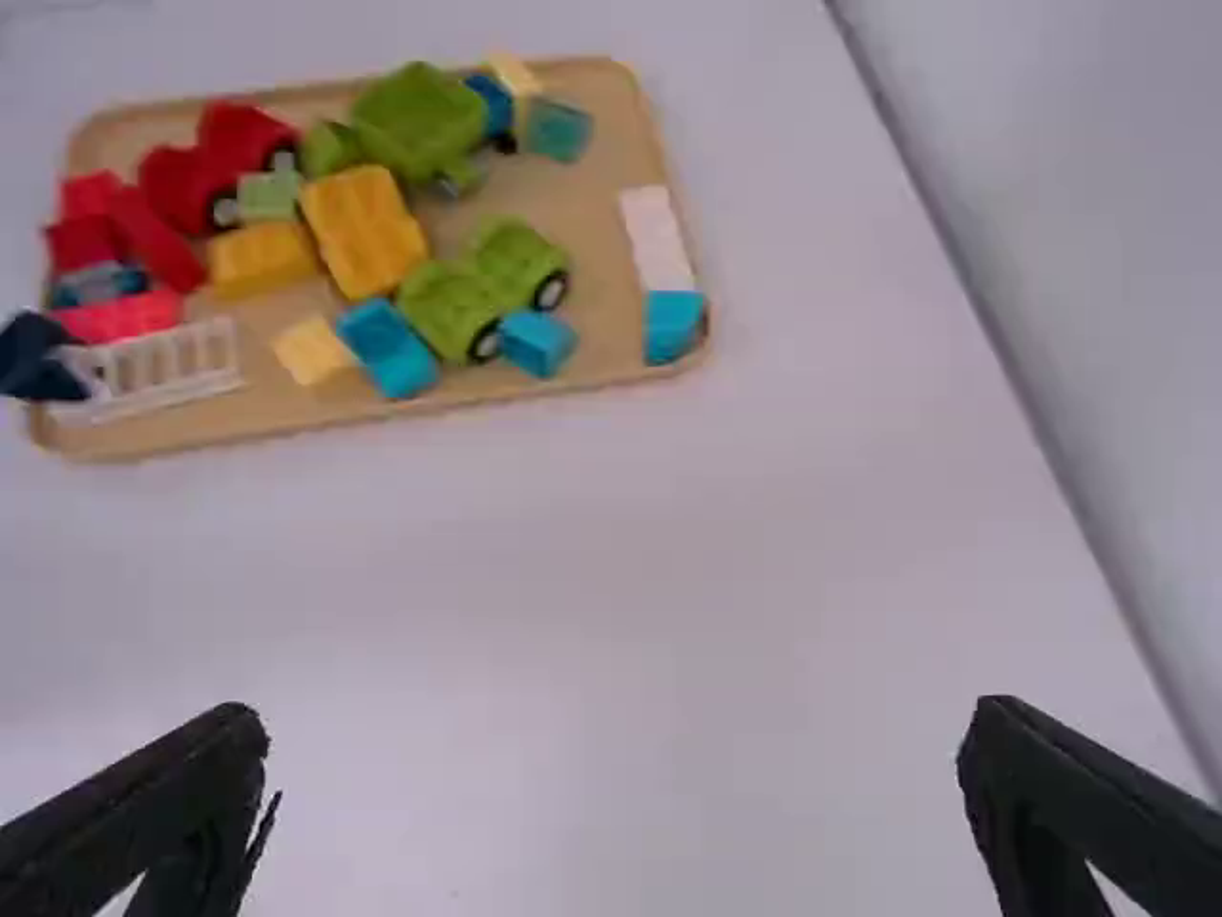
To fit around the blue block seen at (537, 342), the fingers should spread 4cm.
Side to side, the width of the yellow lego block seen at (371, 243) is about 6cm.
